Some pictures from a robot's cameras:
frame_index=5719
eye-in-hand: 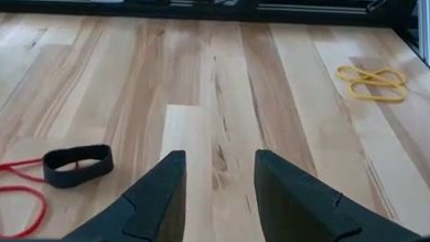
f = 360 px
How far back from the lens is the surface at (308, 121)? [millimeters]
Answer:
Approx. 357 mm.
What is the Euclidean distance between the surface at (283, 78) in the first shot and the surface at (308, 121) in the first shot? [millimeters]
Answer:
Approx. 74 mm.
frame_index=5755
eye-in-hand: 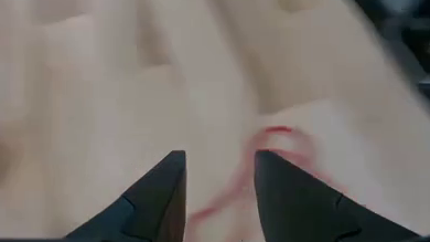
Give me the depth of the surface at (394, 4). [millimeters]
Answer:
Approx. 252 mm.
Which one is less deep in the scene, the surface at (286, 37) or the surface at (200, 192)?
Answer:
The surface at (200, 192).
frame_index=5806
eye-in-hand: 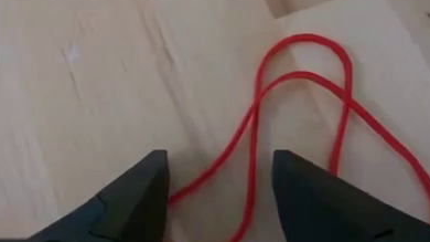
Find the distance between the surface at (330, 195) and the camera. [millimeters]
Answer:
Approx. 77 mm.
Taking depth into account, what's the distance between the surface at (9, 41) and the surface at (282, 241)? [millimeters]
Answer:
Approx. 109 mm.
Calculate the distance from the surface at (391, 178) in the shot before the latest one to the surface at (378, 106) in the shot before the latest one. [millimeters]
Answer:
Approx. 44 mm.
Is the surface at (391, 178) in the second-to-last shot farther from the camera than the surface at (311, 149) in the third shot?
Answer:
Yep.
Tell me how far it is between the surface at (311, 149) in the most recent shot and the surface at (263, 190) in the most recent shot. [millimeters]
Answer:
Approx. 21 mm.
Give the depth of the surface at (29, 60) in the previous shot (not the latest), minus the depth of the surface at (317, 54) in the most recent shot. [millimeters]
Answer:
108 mm.
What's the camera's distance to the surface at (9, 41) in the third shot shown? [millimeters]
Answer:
Approx. 115 mm.
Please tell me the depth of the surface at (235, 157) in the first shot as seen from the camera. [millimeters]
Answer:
Approx. 312 mm.
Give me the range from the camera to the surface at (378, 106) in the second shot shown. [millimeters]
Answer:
Approx. 215 mm.
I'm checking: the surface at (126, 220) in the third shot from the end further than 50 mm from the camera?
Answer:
Yep.
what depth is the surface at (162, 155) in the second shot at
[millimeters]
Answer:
Approx. 201 mm.
